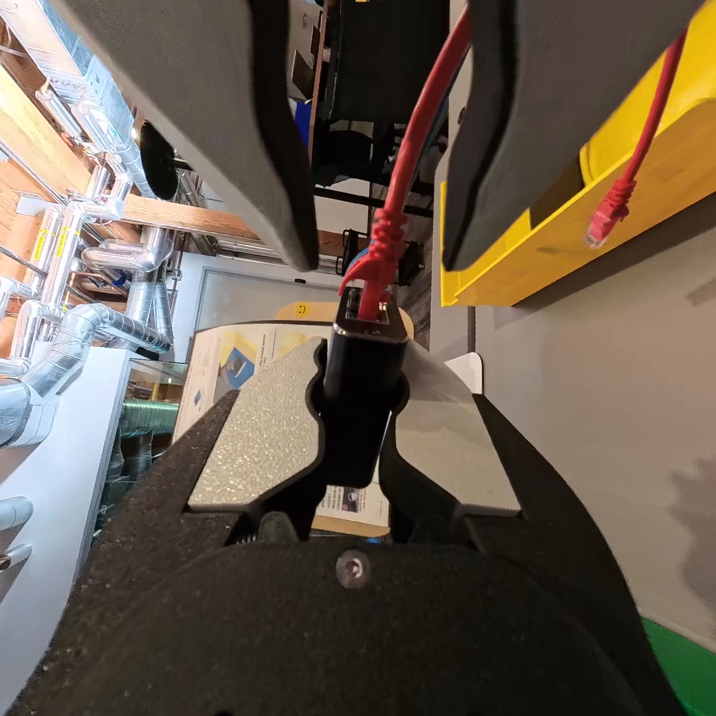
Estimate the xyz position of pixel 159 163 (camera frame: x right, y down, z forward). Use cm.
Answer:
(-110.9, -109.1, 168.1)

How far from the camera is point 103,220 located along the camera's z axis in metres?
2.771

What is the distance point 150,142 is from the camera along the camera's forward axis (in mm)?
1598

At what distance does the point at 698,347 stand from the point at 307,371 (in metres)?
0.298

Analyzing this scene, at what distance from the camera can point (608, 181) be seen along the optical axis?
20.8 cm

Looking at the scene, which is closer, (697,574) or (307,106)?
(697,574)

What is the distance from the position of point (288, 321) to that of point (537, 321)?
1.191ft

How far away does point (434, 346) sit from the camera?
66.6cm

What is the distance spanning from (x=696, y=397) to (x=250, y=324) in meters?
0.531

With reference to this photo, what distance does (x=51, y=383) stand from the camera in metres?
2.195

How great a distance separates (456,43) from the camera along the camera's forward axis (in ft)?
0.224

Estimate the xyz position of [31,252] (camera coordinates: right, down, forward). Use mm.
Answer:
(-2764, -891, 2540)

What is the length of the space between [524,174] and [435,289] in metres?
0.678

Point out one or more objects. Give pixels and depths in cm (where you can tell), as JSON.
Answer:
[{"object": "switch", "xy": [360, 407], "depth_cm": 9.1}, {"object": "red cord", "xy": [604, 220]}]

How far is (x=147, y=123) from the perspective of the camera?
156.6cm

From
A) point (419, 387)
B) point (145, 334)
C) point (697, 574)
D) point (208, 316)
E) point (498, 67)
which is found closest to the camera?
point (498, 67)

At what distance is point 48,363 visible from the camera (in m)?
2.171

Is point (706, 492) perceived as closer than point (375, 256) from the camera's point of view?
No
